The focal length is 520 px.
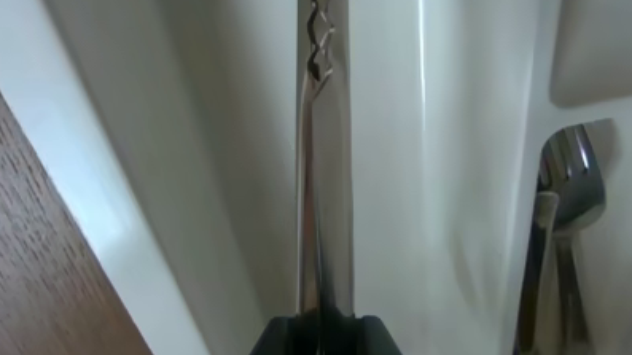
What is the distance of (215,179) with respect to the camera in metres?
0.177

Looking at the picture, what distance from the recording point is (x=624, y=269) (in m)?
0.243

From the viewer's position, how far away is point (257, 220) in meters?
0.191

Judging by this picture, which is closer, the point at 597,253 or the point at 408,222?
the point at 408,222

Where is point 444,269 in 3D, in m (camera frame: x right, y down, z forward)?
(0.051, 0.036, 0.203)

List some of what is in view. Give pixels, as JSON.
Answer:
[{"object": "knife", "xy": [325, 147]}]

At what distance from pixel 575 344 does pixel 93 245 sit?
0.244 meters

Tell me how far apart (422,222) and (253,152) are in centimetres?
7.4

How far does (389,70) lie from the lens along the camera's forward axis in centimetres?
16.2

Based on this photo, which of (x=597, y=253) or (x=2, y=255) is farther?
(x=597, y=253)

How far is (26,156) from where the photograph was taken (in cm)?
17.1

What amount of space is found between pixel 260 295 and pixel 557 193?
124 millimetres

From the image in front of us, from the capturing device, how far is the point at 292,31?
15.2 cm

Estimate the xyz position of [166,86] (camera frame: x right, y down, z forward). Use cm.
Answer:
(-4.3, -2.6, 15.1)

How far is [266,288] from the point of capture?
0.697 ft

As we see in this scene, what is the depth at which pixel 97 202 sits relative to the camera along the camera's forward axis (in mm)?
119

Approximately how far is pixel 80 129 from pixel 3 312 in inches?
5.52
